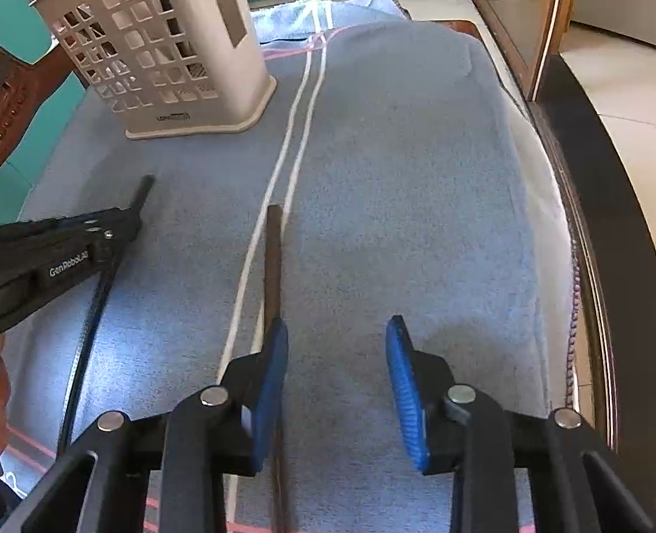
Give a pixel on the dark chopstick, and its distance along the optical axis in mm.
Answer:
(97, 302), 188 mm

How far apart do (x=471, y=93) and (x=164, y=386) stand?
240 millimetres

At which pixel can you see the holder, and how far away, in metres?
[158,29], 0.157 metres

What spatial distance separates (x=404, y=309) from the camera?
0.153 meters

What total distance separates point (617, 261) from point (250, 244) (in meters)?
0.737

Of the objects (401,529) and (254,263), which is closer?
(401,529)

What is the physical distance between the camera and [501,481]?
0.174ft

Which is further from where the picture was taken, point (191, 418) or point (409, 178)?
point (409, 178)

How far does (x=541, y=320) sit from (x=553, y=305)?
0.011 metres

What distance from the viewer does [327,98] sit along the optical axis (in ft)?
0.728

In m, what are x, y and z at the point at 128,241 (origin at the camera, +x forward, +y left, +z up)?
(0.201, 0.126, 0.014)

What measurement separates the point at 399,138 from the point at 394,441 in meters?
0.157

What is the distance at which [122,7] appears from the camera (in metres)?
0.140

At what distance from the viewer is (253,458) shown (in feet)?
0.228

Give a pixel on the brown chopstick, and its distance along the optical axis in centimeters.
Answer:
(274, 267), 17.7 centimeters

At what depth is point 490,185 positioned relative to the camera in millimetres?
168

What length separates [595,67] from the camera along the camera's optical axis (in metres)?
0.838

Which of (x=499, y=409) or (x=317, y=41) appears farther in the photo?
(x=317, y=41)

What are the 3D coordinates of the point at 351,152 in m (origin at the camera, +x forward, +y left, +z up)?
(0.197, -0.013, 0.065)

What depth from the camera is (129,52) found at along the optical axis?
174 mm
